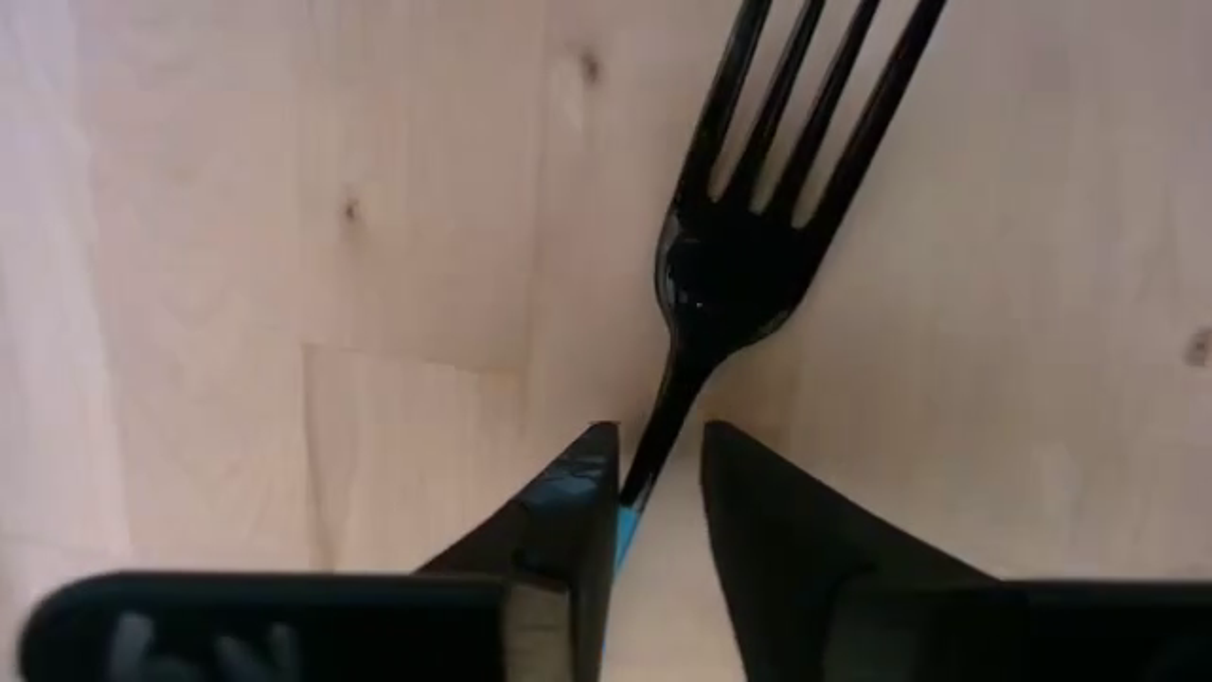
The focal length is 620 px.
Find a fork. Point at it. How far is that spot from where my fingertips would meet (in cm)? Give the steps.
Where the fingertips would meet: pixel (667, 455), depth ≈ 11.0 cm
Fork: pixel (739, 258), depth ≈ 9.1 cm
Ahead = object depth − fingertip depth = 9.1 − 11.0 = -1.9 cm
Right of the fingertips ≈ 0.9 cm
Down from the fingertips ≈ -3.2 cm
Distance = √(ahead² + right² + down²) = √((-1.9)² + 0.9² + (-3.2)²) = 3.8 cm
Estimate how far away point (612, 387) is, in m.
0.101
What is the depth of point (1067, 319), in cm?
8.4
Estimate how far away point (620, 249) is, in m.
0.096
